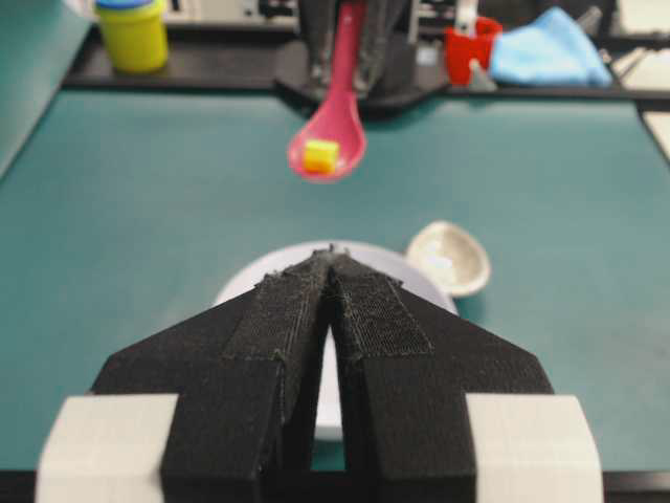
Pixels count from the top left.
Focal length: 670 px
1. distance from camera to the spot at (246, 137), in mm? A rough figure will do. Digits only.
653
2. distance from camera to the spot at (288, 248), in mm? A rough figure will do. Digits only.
495
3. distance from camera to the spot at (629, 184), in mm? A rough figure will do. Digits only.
596
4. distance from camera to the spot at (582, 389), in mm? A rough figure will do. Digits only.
421
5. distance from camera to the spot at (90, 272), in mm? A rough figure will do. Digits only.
499
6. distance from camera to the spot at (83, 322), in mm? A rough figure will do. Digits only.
461
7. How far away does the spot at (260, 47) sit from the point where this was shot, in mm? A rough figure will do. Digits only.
842
